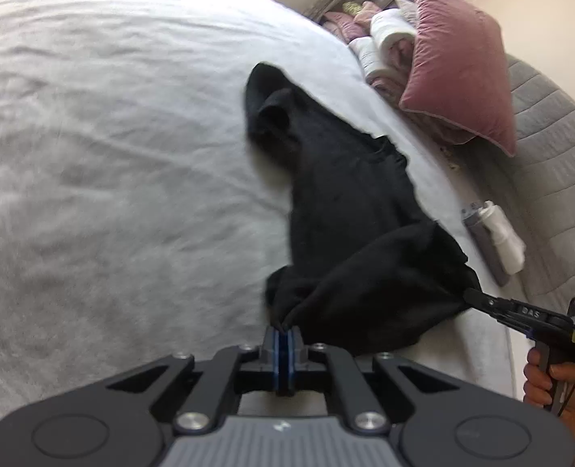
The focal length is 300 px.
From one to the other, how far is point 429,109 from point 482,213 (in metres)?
0.38

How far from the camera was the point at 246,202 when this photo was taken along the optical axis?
23.2 centimetres

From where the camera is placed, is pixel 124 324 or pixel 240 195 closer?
pixel 124 324

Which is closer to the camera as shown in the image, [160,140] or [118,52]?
[160,140]

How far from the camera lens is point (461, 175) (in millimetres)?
929

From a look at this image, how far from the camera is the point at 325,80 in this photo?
23.51 inches

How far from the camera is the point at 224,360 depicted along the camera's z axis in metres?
0.09

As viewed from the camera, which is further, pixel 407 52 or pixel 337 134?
pixel 407 52

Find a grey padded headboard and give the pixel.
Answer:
[560, 170]

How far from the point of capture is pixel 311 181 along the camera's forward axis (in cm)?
30.0

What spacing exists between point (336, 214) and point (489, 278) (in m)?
0.49

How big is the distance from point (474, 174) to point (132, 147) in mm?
1152

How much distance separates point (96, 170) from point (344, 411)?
7.51 inches

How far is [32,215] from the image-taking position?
0.12 metres

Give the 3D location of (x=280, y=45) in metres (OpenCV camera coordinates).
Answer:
(-0.013, -0.428, 0.588)

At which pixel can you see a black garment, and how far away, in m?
(349, 219), 0.302 m

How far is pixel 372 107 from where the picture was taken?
2.289 feet

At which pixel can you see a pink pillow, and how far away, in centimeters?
(459,65), 69.7 centimeters

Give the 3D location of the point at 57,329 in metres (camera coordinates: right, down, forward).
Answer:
(-0.107, 0.042, 0.105)

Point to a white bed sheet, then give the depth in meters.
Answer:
(102, 158), 0.172 meters

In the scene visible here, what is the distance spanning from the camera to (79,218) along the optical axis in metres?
0.14
